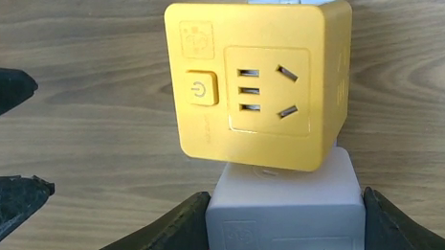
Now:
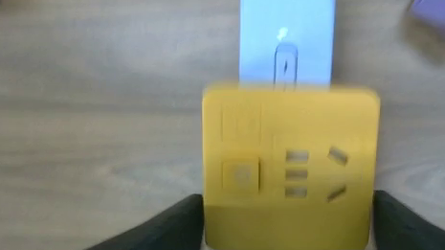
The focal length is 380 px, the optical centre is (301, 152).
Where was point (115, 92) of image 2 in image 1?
[153, 8]
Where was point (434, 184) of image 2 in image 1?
out of view
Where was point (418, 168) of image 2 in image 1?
out of view
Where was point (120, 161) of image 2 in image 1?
[167, 78]
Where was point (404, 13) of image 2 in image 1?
out of view
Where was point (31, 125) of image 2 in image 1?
[87, 50]
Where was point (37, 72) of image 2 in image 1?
out of view
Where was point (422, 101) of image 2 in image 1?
out of view
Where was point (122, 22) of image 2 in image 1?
out of view
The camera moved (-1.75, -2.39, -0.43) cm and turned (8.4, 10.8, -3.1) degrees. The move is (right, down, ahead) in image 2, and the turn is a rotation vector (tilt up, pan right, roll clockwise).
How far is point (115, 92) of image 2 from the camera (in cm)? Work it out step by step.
Match in image 1: (153, 8)
Lens distortion: small
With the camera's turn undone = (153, 8) rotated by (-8.4, -10.8, 3.1) degrees = (80, 49)
Parallax in y = 49 - 92 = -43 px
Pixels from centre = 49 - 152 = -103 px
Depth = (focal length * move down - pixels from centre * move ahead) / parallax = (380 * (-2.39) - (-103) * (-0.43)) / (-43) = (-908.2 - 44.29) / (-43) = -952.49 / (-43) = 22.2 cm
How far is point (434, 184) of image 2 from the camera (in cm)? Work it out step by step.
Match in image 1: out of view, so can't triangulate
Estimated depth ~ 21.4 cm
